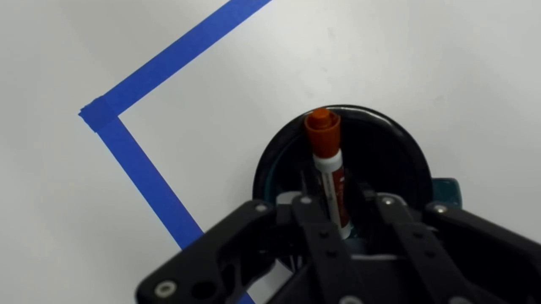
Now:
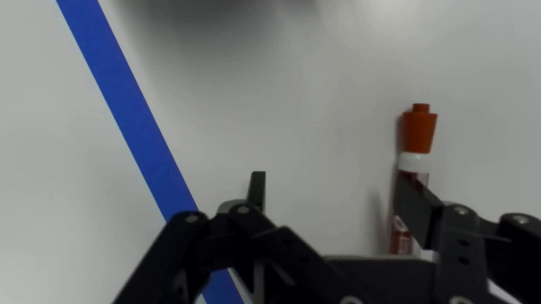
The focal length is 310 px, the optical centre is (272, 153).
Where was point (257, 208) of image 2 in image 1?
on the gripper
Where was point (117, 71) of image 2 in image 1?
out of view
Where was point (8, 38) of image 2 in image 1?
out of view
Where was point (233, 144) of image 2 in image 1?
out of view
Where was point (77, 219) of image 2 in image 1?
out of view
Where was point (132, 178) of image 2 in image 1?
out of view
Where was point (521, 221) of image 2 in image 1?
on the gripper
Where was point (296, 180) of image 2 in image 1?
out of view
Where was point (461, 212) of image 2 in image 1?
on the gripper
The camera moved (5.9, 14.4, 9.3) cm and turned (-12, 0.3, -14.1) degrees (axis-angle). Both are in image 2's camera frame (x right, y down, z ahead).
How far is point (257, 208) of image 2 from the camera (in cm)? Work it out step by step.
Match in image 1: it moves with the camera, so can't triangulate
Depth ≈ 12.4 cm
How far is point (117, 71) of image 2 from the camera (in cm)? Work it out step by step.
Match in image 1: out of view, so can't triangulate
Depth ≈ 19.4 cm
